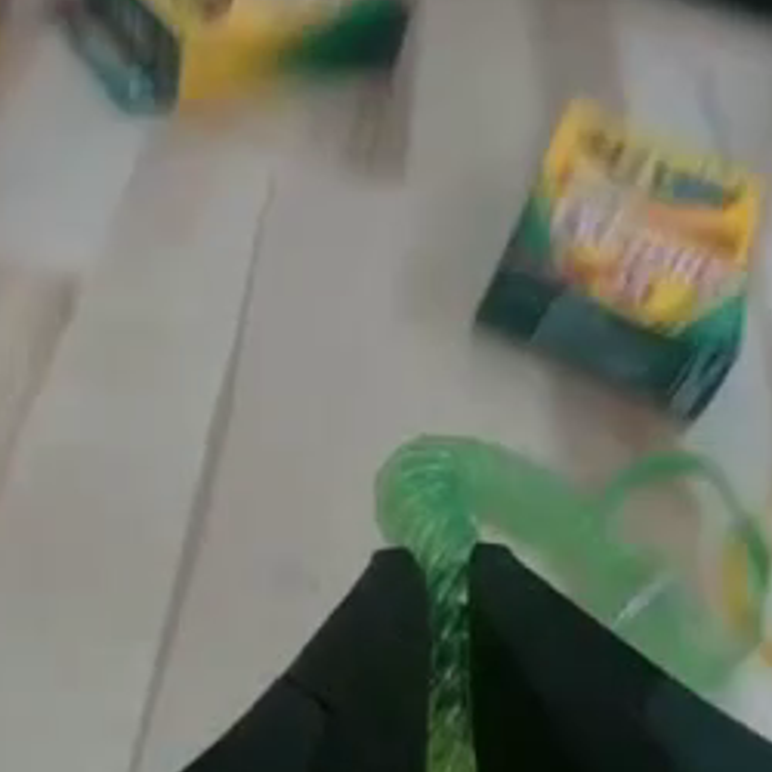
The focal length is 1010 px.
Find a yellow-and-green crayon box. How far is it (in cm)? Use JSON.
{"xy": [622, 273], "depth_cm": 29.6}
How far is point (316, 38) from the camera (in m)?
0.356
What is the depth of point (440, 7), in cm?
43.5
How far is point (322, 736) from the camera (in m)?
0.065
